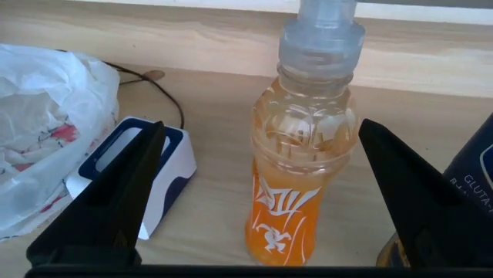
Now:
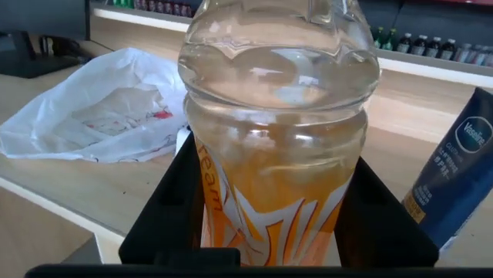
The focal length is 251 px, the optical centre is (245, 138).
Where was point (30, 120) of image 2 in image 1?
out of view
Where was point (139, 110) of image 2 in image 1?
[29, 129]
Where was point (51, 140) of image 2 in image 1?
out of view
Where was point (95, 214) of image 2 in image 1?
out of view
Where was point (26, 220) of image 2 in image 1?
out of view
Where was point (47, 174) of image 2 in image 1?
out of view
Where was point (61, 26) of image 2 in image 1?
out of view
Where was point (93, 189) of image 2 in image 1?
out of view
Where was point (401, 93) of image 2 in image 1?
[372, 38]
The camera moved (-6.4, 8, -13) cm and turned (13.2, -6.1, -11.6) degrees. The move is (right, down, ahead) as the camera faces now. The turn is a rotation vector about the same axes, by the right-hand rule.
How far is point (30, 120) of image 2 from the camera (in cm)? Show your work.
Match in image 1: out of view, so can't triangulate
Depth ≈ 40.0 cm
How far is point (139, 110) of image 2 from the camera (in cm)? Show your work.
Match in image 1: (29, 129)
Lens distortion: small
Corrected for the turn = (29, 129) rotated by (-13.2, 6.1, 11.6) degrees = (72, 148)
Disparity in x = 72 - 139 = -67 px
Pixels from centre = 72 - 245 = -173 px
Depth = (focal length * move right - pixels from centre * move ahead) / disparity = (251 * (-6.4) - (-173) * (-13)) / (-67) = (-1606.4 - 2249) / (-67) = -3855.4 / (-67) = 57.5 cm
